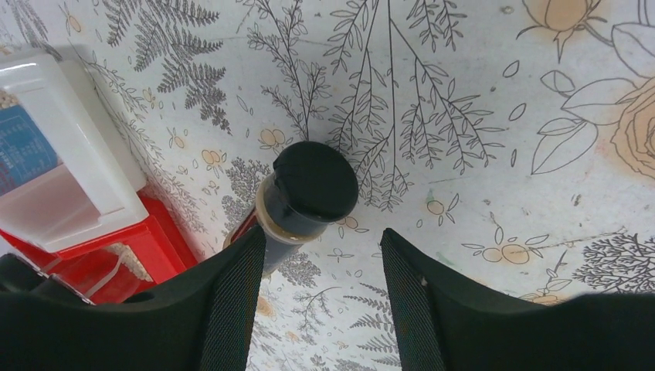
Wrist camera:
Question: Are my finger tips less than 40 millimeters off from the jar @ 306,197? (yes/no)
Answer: Yes.

